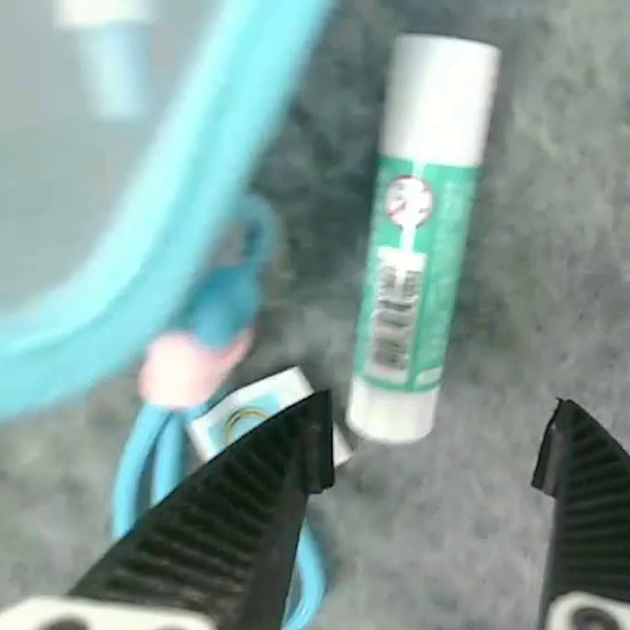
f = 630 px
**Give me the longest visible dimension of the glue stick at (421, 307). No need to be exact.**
Physically, the glue stick at (421, 307) is about 84 mm in length.

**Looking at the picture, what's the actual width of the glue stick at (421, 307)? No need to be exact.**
From the image, the width of the glue stick at (421, 307) is estimated at 20 mm.

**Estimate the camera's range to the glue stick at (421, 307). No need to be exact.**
Looking through the camera, the glue stick at (421, 307) is about 132 mm away.

